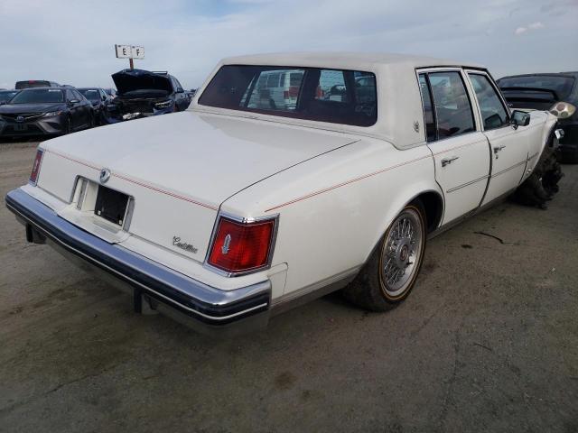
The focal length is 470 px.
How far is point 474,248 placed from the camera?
4.20m

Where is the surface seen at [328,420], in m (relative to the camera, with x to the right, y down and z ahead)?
(0.18, 0.93, 2.13)

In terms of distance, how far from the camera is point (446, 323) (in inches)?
116

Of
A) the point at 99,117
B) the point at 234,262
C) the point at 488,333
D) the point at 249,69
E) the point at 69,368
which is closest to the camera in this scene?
the point at 234,262

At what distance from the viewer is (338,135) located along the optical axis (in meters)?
2.89

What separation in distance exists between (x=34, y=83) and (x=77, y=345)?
758 inches

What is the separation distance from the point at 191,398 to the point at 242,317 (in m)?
0.57

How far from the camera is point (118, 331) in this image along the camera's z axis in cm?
277

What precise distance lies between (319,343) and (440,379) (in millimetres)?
685

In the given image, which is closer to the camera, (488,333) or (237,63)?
(488,333)

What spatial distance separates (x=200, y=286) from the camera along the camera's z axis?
2016 mm

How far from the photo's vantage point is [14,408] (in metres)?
2.14

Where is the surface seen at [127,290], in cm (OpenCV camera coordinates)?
(-79, 36, 229)

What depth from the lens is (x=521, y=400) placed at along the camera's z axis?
7.47 ft

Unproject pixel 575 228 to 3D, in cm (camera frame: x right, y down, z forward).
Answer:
(289, 12, 474)

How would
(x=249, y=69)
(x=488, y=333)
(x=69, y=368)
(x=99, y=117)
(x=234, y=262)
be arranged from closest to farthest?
(x=234, y=262)
(x=69, y=368)
(x=488, y=333)
(x=249, y=69)
(x=99, y=117)

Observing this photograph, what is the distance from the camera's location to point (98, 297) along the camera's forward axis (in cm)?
312

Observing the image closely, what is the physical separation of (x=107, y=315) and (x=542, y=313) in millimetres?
2805

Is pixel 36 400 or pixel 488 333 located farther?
pixel 488 333

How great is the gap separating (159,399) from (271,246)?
3.04 ft

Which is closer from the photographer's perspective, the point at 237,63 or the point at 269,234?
the point at 269,234

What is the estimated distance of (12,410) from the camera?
83.7 inches

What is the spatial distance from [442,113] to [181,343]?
2.33 metres
